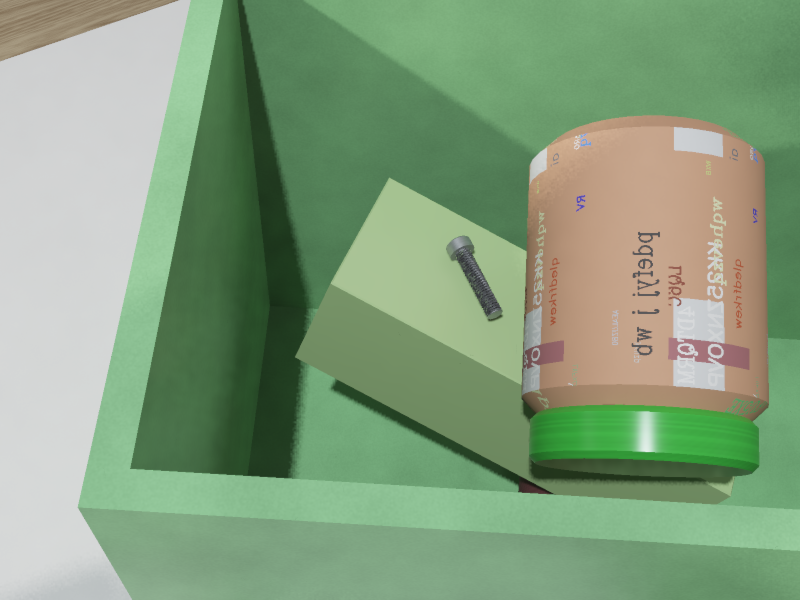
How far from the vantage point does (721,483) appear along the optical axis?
1.160ft

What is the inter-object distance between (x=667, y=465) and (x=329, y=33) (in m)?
0.186

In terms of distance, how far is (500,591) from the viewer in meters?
0.271

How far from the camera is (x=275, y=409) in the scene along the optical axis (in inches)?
19.14

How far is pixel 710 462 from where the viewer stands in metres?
0.282

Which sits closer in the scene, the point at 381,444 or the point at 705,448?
the point at 705,448

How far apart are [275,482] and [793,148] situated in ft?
0.871

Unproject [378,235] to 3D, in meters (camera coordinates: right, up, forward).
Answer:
(-0.008, 0.023, 0.362)

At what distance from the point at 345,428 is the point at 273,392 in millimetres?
39

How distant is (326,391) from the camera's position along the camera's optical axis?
49.3 cm

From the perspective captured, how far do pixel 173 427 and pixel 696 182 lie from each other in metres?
0.164

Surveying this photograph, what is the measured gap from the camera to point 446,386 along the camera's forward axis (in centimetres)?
36.9

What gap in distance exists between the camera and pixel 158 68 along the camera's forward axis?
60.4cm

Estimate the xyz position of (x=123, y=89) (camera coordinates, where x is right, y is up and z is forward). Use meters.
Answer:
(-0.160, 0.122, 0.593)

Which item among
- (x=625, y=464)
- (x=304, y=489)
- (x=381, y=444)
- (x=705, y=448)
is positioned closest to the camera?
(x=304, y=489)

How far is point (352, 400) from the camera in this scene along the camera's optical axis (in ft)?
1.610

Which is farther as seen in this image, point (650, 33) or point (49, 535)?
point (49, 535)
